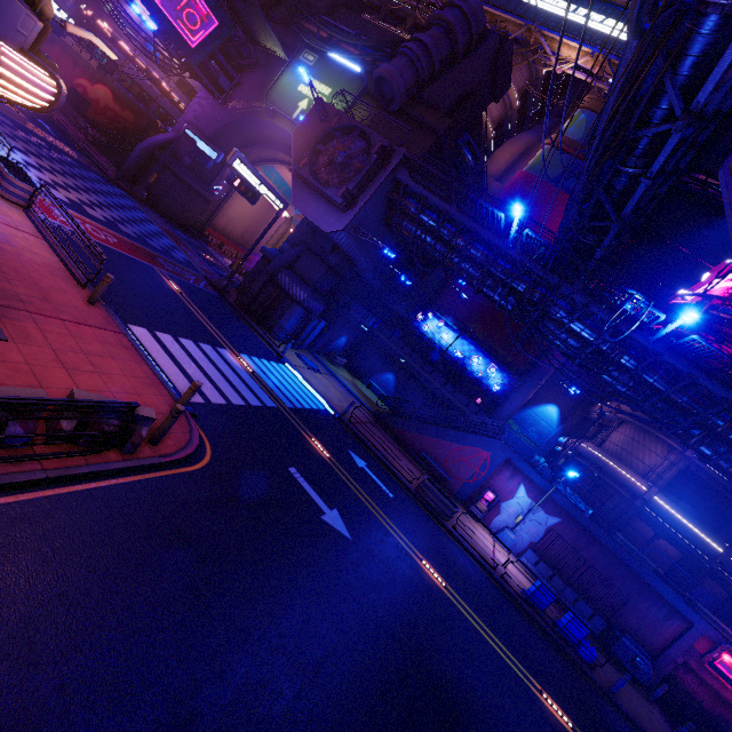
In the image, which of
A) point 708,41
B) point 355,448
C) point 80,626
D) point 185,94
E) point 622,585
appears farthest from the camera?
point 185,94

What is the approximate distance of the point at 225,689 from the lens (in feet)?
17.5

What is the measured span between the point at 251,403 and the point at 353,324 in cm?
1808

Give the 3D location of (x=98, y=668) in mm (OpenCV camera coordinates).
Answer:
(-3304, 3742, 4527)

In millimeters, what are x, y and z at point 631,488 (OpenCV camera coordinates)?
(18300, 8461, 25188)

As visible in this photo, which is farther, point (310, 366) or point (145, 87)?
point (145, 87)

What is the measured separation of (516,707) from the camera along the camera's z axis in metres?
10.0

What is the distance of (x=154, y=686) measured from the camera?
4770mm

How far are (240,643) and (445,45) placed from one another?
32284 millimetres

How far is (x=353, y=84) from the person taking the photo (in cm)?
2719

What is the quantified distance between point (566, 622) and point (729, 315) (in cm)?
2167

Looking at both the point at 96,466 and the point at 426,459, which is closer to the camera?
the point at 96,466

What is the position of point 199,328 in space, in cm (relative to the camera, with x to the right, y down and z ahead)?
(-747, -167, 1644)

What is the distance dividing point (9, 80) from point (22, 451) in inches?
237

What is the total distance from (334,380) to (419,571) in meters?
15.9

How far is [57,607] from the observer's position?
4.73 m

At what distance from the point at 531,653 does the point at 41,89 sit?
2072 cm

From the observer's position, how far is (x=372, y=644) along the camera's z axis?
8125mm

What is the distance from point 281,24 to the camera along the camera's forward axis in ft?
102

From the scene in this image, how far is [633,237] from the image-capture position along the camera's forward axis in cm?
2123

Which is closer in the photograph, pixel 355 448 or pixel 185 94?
pixel 355 448

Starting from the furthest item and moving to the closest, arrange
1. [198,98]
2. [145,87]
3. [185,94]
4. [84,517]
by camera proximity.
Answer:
1. [185,94]
2. [145,87]
3. [198,98]
4. [84,517]

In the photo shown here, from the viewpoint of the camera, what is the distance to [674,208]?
1811 cm
